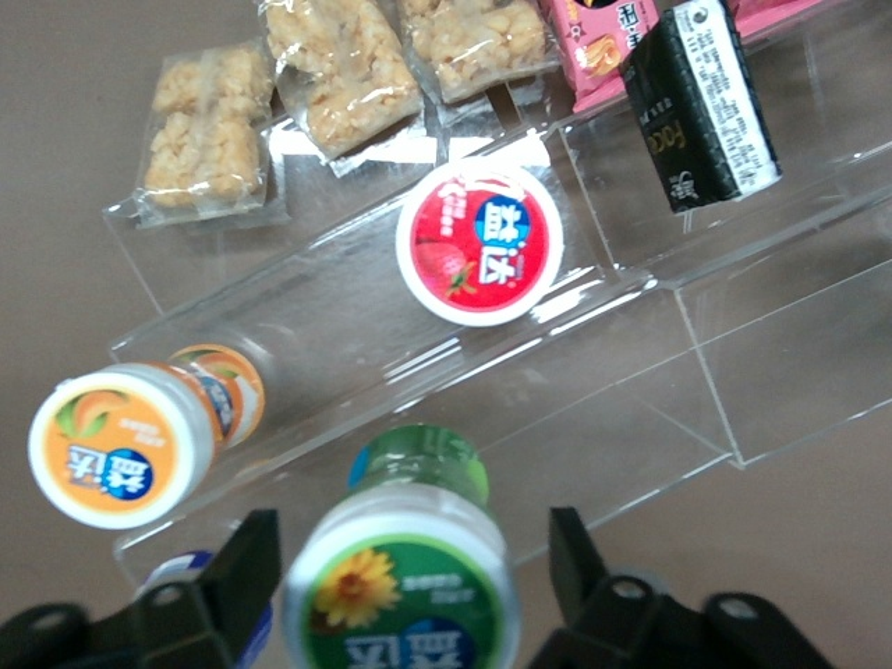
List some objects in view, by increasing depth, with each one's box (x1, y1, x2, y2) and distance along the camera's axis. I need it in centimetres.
1. orange gum bottle: [28, 344, 266, 530]; 17.7 cm
2. black box: [620, 0, 780, 212]; 19.7 cm
3. clear plastic display rack: [112, 0, 892, 583]; 20.4 cm
4. pink snack package: [541, 0, 659, 113]; 26.6 cm
5. wrapped snack bar: [397, 0, 558, 103]; 27.3 cm
6. wrapped snack bar: [131, 39, 273, 227]; 28.2 cm
7. wrapped snack bar: [261, 0, 422, 159]; 29.0 cm

